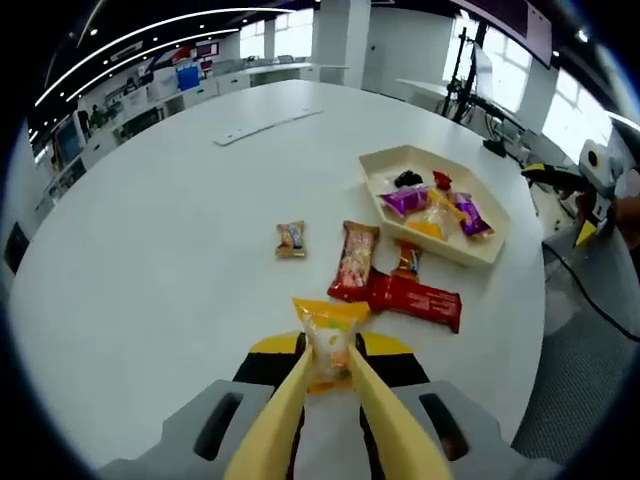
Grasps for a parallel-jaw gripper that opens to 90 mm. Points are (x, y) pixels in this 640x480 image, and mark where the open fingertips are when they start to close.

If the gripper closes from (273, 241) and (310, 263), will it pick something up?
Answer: No

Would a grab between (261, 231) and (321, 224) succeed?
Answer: Yes

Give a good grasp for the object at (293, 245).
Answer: [[274, 264], [308, 220]]

